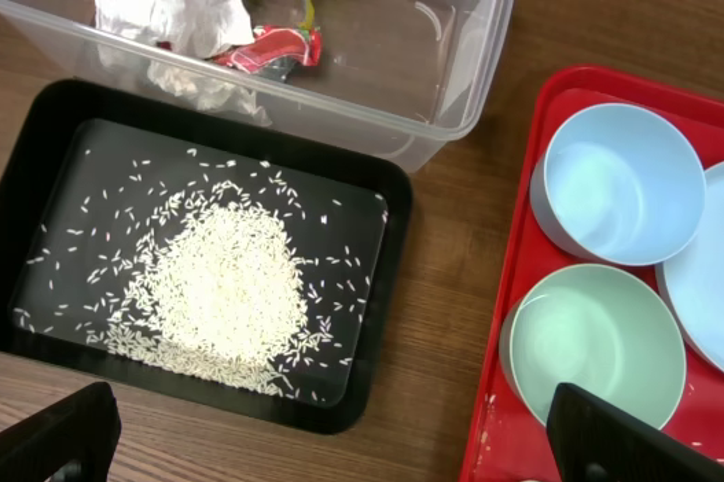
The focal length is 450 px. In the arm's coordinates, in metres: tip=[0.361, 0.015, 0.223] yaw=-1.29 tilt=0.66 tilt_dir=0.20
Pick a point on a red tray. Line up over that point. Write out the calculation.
Red tray: at (723, 409)
Spot straight below the gripper: (316, 358)
Error right in the image: about 0.311 m
Error up in the image: about -0.038 m
Image right, in the arm's axes = (cos(yaw), sin(yaw)) = (cos(-1.29), sin(-1.29)) = (0.277, -0.961)
Image up, in the arm's axes = (-sin(yaw), cos(yaw)) = (0.961, 0.277)
Move = error right * image right + error up * image up = 0.311 * (0.277, -0.961) + (-0.038) * (0.961, 0.277) = (0.050, -0.309) m
Goal = tip + move = (0.361, 0.015) + (0.050, -0.309) = (0.411, -0.294) m
Length of the move = sqrt(0.050^2 + (-0.309)^2) = 0.313 m
Lined up before the move (within 0.02 m)? 0.313 >= 0.02, so no
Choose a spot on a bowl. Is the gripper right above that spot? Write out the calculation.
Bowl: at (618, 184)
Spot straight below the gripper: (316, 358)
Error right in the image: about 0.245 m
Error up in the image: about 0.138 m
Image right, in the arm's axes = (cos(yaw), sin(yaw)) = (cos(-1.29), sin(-1.29)) = (0.277, -0.961)
Image up, in the arm's axes = (-sin(yaw), cos(yaw)) = (0.961, 0.277)
Move = error right * image right + error up * image up = 0.245 * (0.277, -0.961) + 0.138 * (0.961, 0.277) = (0.200, -0.197) m
Goal = tip + move = (0.361, 0.015) + (0.200, -0.197) = (0.561, -0.182) m
Length of the move = sqrt(0.200^2 + (-0.197)^2) = 0.281 m
Lined up (within 0.02 m)? 0.281 >= 0.02, so no
